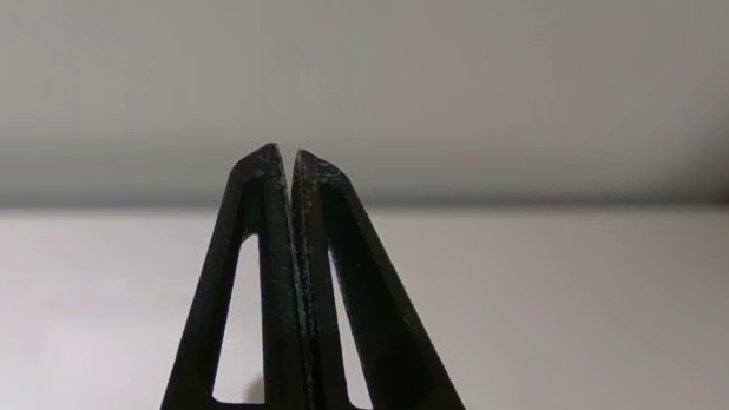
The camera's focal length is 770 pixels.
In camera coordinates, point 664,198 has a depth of 523mm.
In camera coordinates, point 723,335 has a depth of 433mm.
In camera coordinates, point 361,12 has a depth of 328mm.
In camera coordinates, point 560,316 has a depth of 402mm.
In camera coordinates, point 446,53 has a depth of 363mm.
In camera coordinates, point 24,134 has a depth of 322mm.
